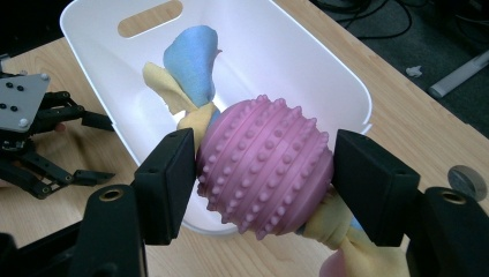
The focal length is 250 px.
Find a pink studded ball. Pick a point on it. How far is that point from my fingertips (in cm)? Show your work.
Where the fingertips would meet: pixel (263, 153), depth ≈ 11.2 cm
Pink studded ball: pixel (265, 155), depth ≈ 8.6 cm
Forward = object depth - fingertip depth = 8.6 - 11.2 = -2.6 cm
Right of the fingertips ≈ -0.1 cm
Down from the fingertips ≈ -0.1 cm
Total distance = sqrt(forward^2 + right^2 + down^2) = sqrt((-2.6)^2 + (-0.1)^2 + (-0.1)^2) = 2.6 cm
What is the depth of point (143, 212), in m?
0.07
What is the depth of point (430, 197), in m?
0.06
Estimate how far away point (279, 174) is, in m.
0.09
